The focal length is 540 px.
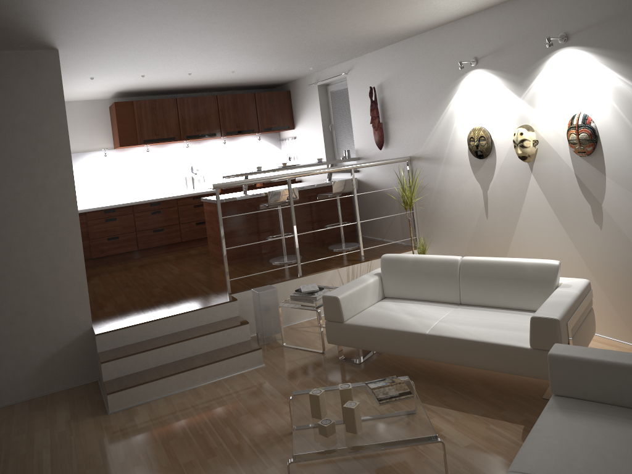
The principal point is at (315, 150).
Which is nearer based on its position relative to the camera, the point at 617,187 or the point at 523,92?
the point at 617,187

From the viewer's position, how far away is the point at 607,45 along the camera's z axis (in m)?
3.94

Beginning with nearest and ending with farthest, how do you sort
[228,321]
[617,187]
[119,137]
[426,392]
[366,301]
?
[426,392] → [617,187] → [366,301] → [228,321] → [119,137]

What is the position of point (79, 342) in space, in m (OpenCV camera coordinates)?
(-1.97, 1.60, 4.52)

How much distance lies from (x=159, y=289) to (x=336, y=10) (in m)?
3.40

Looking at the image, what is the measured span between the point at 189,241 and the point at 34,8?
5.11 meters

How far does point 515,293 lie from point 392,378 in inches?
48.4

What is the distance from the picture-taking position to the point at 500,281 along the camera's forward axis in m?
4.01

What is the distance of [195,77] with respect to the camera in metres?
7.00

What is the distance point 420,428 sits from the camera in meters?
2.78

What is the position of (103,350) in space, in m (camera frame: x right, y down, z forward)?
(-1.72, 1.62, 4.36)

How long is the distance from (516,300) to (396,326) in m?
0.90

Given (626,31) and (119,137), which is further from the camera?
(119,137)

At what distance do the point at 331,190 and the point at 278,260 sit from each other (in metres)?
1.30

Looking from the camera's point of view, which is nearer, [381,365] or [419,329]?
[419,329]

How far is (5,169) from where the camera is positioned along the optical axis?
170 inches

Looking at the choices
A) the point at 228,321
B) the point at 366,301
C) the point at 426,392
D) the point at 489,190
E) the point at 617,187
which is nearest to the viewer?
the point at 426,392

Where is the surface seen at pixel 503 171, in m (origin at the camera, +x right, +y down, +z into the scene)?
(1.72, 0.20, 4.96)

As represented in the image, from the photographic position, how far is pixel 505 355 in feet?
11.1

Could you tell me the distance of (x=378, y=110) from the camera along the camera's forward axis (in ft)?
21.6

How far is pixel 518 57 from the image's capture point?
15.3 ft

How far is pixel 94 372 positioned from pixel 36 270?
996 mm

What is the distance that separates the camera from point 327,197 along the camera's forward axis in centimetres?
685
